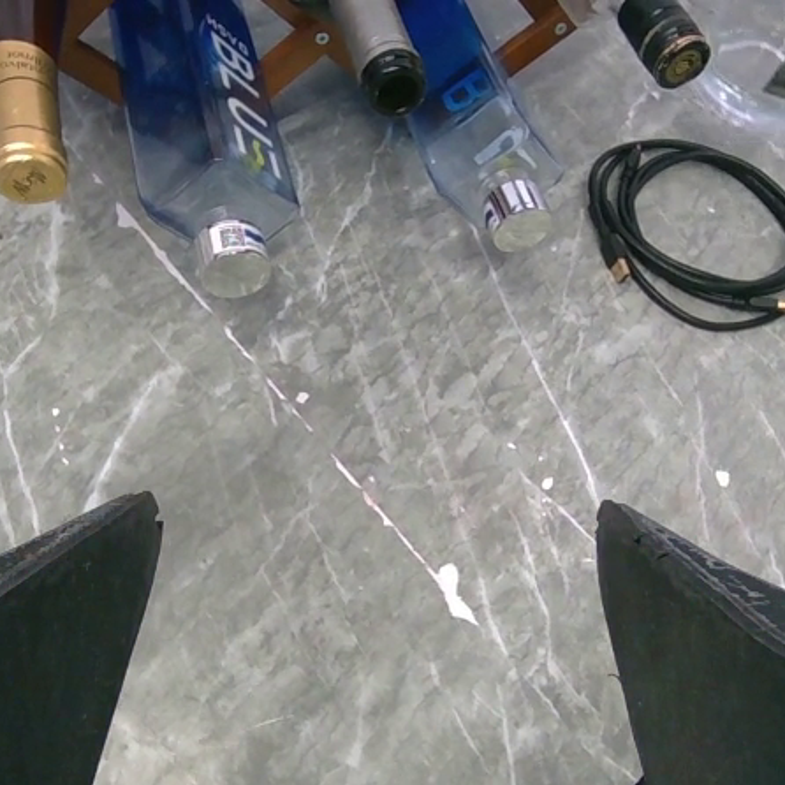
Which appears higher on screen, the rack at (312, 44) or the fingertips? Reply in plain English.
In the photo, the rack at (312, 44) appears higher than the fingertips.
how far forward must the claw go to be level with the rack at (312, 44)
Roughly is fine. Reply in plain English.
Close to 37 centimeters.
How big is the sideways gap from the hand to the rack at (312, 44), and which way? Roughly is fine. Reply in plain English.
Roughly 5 centimeters to the left.
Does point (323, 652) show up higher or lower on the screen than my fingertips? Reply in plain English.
Point (323, 652) is lower in the image.
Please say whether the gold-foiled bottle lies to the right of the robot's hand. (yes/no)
no
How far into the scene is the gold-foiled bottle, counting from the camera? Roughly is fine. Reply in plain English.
30 centimeters, roughly.
